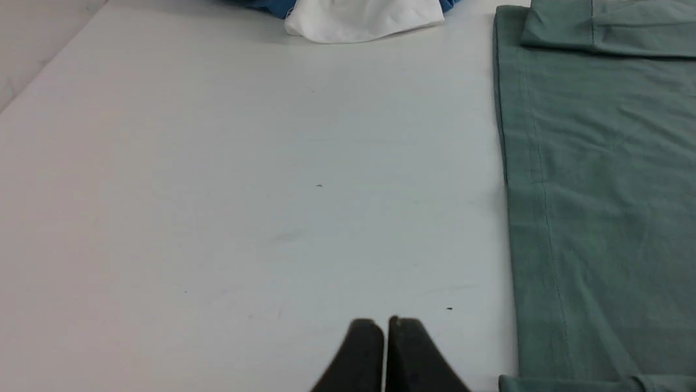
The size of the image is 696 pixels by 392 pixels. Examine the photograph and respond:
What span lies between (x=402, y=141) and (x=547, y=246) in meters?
0.131

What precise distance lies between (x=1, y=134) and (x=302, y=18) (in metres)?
0.258

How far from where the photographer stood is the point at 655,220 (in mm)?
318

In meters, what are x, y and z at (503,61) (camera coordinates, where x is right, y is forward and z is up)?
(0.127, 0.480, 0.110)

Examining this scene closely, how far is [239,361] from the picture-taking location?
0.893 ft

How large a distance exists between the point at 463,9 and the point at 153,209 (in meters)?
0.364

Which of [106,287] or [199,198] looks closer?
[106,287]

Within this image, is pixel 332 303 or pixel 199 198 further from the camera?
pixel 199 198

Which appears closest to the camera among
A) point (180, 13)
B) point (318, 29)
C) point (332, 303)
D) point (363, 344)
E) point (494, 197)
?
point (363, 344)

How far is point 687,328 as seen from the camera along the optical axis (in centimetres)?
26.2

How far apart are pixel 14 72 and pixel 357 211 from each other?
37.7 centimetres

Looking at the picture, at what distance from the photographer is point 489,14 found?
561mm

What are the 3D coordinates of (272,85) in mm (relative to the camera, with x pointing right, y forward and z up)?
(-61, 483, 89)

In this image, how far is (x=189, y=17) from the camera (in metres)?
0.613

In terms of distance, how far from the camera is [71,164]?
16.30 inches

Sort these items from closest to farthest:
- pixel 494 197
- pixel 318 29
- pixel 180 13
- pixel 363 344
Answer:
pixel 363 344, pixel 494 197, pixel 318 29, pixel 180 13

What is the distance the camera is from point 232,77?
49.9 centimetres

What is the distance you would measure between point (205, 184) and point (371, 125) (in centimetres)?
12.3

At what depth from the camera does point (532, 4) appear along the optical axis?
20.37 inches

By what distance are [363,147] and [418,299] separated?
140 millimetres

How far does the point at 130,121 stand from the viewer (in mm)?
454

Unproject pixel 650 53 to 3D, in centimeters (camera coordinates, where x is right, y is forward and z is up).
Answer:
(23.8, 46.1, 11.2)

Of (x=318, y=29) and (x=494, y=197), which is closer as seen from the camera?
(x=494, y=197)
